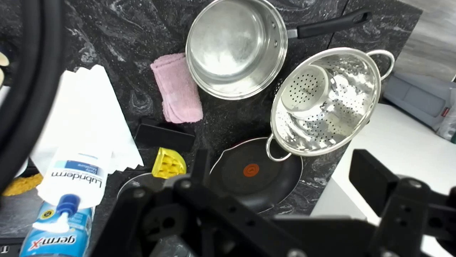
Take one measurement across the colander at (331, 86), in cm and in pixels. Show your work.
Real span ≈ 24.2 cm
Opposite edges: (300, 155), (349, 48)
Span in the image = √((349 − 300)² + (155 − 48)²) = 118 px
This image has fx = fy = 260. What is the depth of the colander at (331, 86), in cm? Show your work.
Distance = focal length × real span / span in the image = 260 × 24.2 / 118 = 53.3 cm
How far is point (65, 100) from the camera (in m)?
0.499
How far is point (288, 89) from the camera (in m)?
0.607
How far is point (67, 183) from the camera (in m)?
0.440
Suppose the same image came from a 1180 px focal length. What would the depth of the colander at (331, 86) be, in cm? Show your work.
Distance = focal length × real span / span in the image = 1180 × 24.2 / 118 = 242.0 cm
